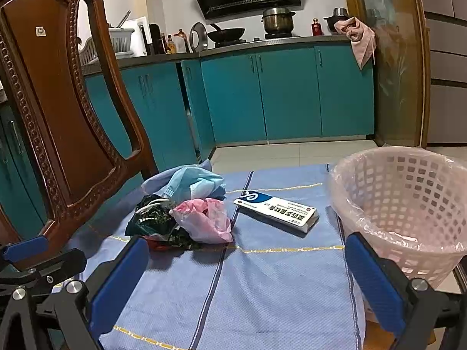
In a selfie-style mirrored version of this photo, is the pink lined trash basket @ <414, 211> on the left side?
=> yes
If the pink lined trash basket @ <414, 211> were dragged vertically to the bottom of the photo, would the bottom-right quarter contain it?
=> yes
